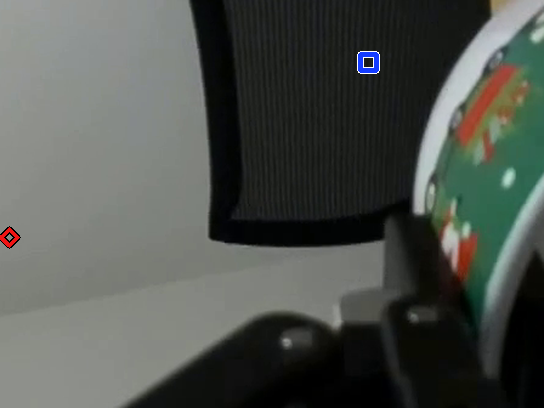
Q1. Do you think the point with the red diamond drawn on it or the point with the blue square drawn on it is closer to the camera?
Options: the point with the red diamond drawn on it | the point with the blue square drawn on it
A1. the point with the blue square drawn on it

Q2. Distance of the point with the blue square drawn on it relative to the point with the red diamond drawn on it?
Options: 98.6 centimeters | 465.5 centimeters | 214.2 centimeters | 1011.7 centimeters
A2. 98.6 centimeters

